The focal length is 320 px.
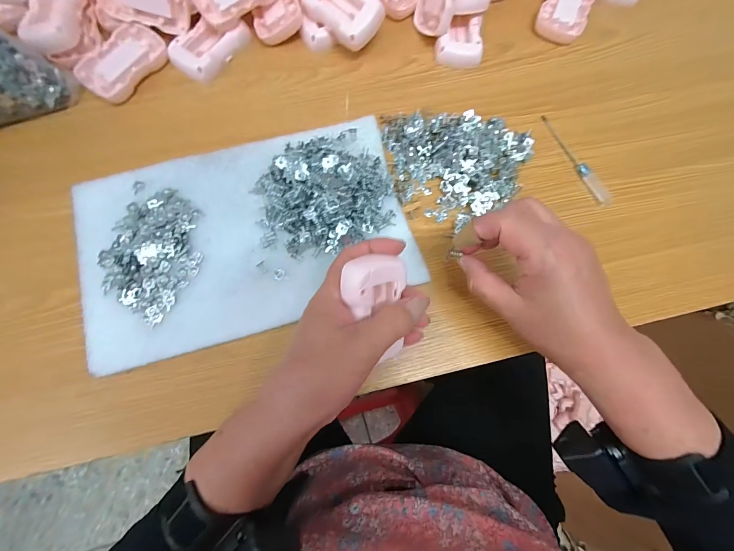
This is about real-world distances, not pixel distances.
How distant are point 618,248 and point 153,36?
54.8 centimetres

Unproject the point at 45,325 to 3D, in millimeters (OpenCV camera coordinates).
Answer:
(-504, 79, 505)

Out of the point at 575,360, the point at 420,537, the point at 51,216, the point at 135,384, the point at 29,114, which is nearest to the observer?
the point at 575,360

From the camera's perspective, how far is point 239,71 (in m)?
0.358

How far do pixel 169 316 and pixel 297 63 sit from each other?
304mm

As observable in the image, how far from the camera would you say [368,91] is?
0.363 metres

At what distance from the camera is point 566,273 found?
20.4 cm

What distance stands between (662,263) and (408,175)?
278mm

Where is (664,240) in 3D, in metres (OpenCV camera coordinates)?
(0.306, -0.037, 0.332)

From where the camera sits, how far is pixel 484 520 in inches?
9.82

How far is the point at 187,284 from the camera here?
0.299 metres

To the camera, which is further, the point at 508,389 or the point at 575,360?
the point at 508,389

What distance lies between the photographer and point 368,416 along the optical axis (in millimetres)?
1003

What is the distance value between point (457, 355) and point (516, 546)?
0.141 meters

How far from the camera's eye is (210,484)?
0.203 m

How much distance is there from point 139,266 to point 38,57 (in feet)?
0.770

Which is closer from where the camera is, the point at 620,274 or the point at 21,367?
the point at 620,274

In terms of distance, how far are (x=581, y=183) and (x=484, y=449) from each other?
431mm

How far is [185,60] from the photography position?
34.3 cm

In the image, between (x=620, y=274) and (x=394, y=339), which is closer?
(x=394, y=339)

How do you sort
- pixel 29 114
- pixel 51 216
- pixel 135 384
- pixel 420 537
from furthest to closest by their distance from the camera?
pixel 51 216
pixel 29 114
pixel 135 384
pixel 420 537

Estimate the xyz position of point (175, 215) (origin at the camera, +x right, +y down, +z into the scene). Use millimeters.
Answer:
(-184, -58, 309)

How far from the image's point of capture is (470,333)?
0.311 m
